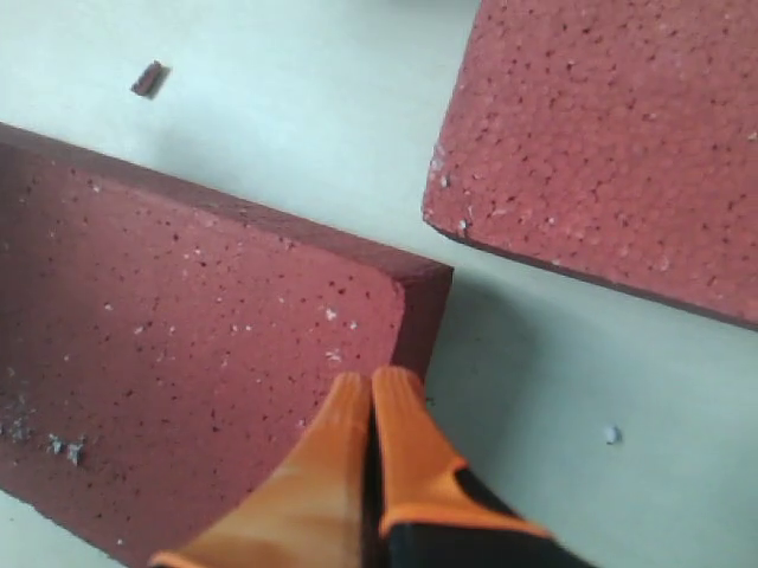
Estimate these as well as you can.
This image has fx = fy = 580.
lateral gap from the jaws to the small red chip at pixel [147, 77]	left 10.1 centimetres
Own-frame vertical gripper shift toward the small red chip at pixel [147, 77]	up
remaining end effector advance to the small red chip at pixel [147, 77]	17.5 centimetres
